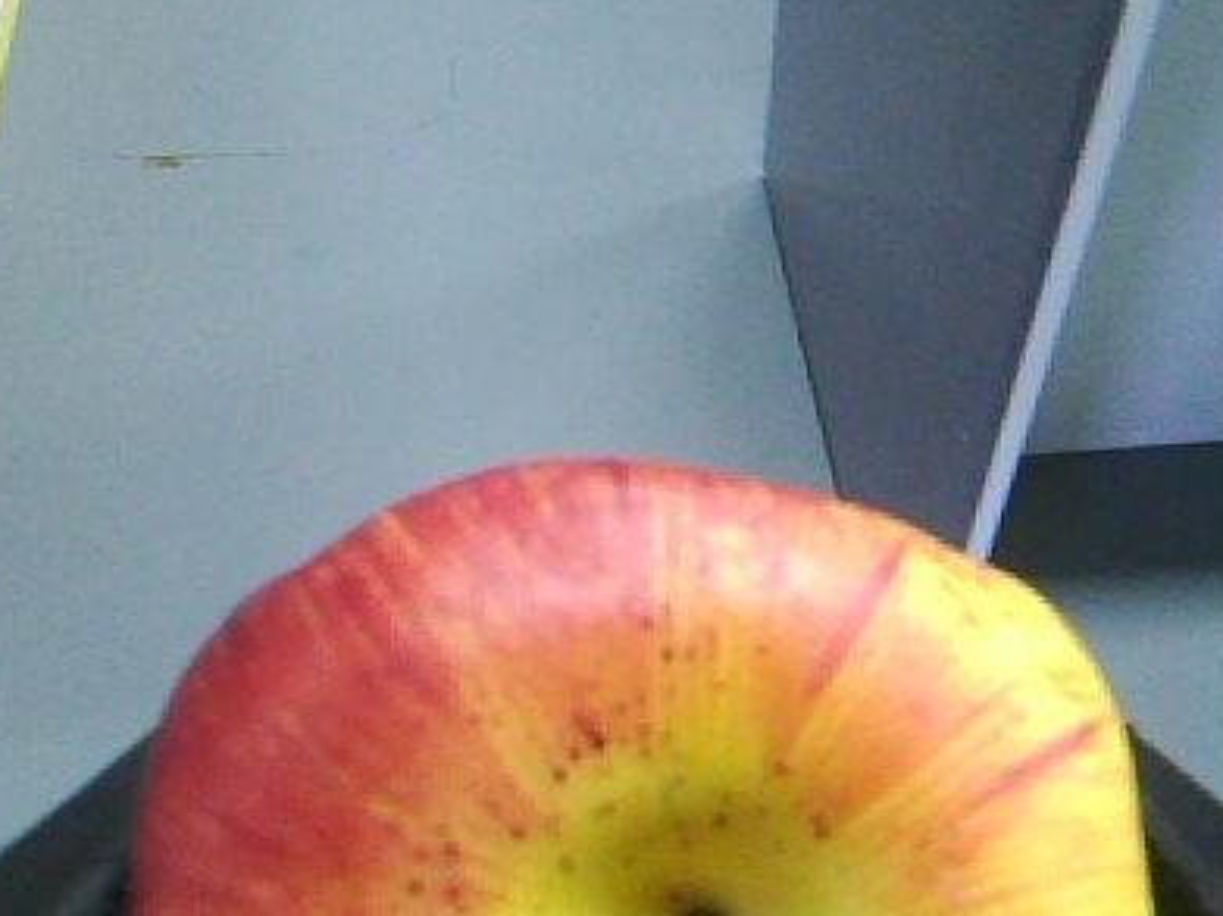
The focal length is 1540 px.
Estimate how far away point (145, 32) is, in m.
2.04
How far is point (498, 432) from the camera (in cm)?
161.1
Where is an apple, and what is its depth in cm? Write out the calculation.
Position in the image: (639, 842)
Endpoints: (136, 850), (1143, 850)
Size in pixels = 1143 − 136 = 1007 px
Real size ≈ 6.3 cm
Depth = focal length × real size / size in pixels = 1540 × 6.3 / 1007 = 9.6 cm
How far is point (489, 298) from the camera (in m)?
1.74
